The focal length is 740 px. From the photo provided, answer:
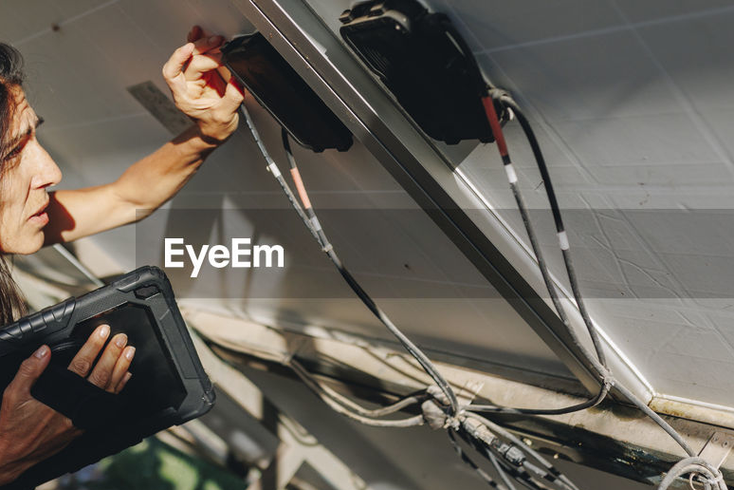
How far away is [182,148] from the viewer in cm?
150

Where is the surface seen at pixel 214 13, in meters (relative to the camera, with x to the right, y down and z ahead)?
(-0.26, -0.39, 1.24)

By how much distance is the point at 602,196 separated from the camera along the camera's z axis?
39.9 inches

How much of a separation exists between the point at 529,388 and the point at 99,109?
122 centimetres

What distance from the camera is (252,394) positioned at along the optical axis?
2383 millimetres

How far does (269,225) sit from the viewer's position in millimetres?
1711

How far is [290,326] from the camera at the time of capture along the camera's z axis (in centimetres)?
209

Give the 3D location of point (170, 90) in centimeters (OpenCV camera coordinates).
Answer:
(-40, -31, 147)

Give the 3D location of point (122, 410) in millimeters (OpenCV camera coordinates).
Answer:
(-400, 271, 1182)

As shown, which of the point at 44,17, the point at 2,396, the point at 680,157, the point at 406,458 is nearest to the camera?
the point at 680,157

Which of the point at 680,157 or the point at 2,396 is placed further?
the point at 2,396

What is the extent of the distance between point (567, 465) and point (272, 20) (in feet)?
3.91

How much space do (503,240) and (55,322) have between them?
701mm

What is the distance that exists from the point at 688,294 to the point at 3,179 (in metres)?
1.07

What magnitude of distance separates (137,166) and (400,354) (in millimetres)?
740

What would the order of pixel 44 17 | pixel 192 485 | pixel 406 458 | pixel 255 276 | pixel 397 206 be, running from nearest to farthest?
pixel 397 206, pixel 44 17, pixel 255 276, pixel 406 458, pixel 192 485

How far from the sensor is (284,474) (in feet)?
8.00

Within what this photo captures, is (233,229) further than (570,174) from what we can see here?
Yes

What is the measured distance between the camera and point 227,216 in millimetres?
1803

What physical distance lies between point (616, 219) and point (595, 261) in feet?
0.35

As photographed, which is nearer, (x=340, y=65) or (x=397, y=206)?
(x=340, y=65)

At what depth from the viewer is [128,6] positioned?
1.37 meters

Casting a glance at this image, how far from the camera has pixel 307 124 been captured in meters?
1.23
